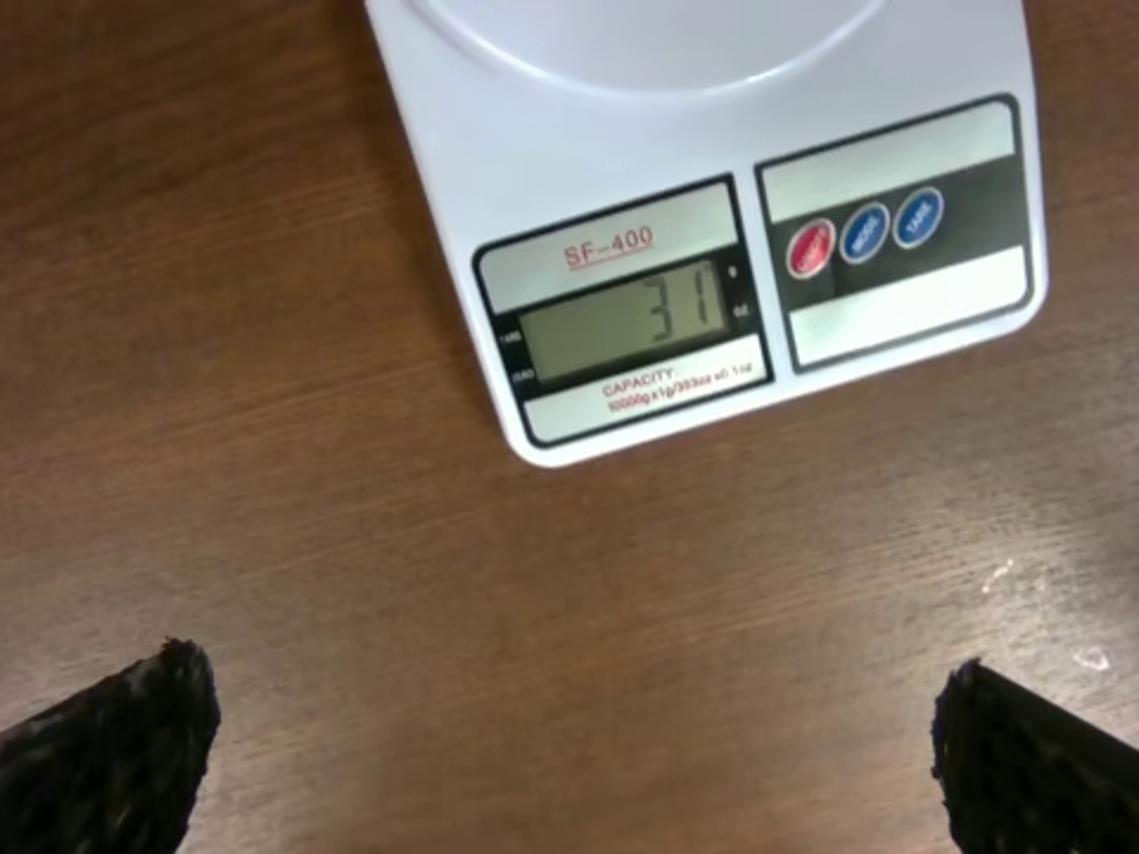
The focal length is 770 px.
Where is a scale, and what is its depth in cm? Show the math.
Position in the image: (900, 119)
Edges: (439, 242), (1031, 68)
Span in the image = sqrt((1031 - 439)**2 + (242 - 68)**2) = 617 px
True span ~ 15.2 cm
Distance from the camera = focal length * true span / span in the image = 770 * 15.2 / 617 = 19.0 cm
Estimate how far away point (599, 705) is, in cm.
24.0
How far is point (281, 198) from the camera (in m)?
0.21
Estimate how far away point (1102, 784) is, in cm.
6.8
